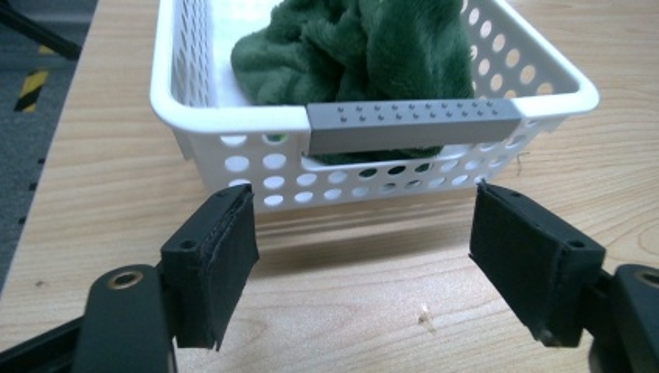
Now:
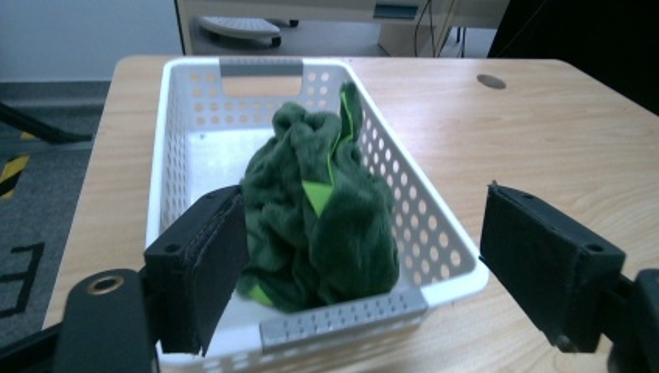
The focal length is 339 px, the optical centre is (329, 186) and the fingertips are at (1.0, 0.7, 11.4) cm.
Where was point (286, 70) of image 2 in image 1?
out of view
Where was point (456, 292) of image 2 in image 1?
[556, 109]
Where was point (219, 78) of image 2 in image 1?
out of view
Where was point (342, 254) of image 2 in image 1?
[412, 47]
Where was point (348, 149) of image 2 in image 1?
out of view
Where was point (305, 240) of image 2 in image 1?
[362, 40]
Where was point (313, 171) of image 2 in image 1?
out of view
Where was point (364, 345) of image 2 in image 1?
[415, 205]
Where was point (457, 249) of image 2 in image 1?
[550, 79]
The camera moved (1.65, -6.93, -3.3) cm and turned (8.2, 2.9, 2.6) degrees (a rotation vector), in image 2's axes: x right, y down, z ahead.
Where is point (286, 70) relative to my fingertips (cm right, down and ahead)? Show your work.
Same point in image 1: out of view, so can't triangulate
Depth by eye ≈ 32.9 cm
Right of the camera = (x - centre x) * depth / focal length = (286 - 329) * 32.9 / 339 = -4.2 cm
Down from the camera = (y - centre y) * depth / focal length = (70 - 186) * 32.9 / 339 = -11.3 cm
From the fingertips = (right, down, depth) - fingertips = (-4.2, -11.3, 32.9) - (1.0, 0.7, 11.4) = (-5.2, -12.0, 21.5) cm
Is that point where the fingertips would close? no
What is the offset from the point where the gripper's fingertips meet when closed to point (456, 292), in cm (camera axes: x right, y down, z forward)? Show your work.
Same point in image 1: (556, 109)
Lens distortion: small
Corrected for the turn = (556, 109) rotated by (-8.2, -2.9, -2.6) degrees = (525, 151)
Parallax in y = 151 - 292 = -141 px
Pixels from centre = 151 - 186 = -35 px
Depth = (focal length * move down - pixels from centre * move ahead) / parallax = (339 * (-6.93) - (-35) * (-3.3)) / (-141) = (-2349.27 - 115.5) / (-141) = -2464.77 / (-141) = 17.5 cm
Right of the camera = (x - centre x) * depth / focal length = (456 - 329) * 17.5 / 339 = 6.6 cm
Down from the camera = (y - centre y) * depth / focal length = (292 - 186) * 17.5 / 339 = 5.5 cm
From the fingertips = (right, down, depth) - fingertips = (6.6, 5.5, 17.5) - (1.0, 0.7, 11.4) = (5.6, 4.8, 6.1) cm
Is that point where the fingertips would close? no
